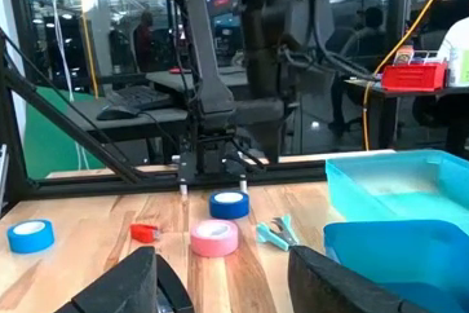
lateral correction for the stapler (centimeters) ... left: 2.6
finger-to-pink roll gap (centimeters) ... 41.1
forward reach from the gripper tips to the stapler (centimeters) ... 22.7
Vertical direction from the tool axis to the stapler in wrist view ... down
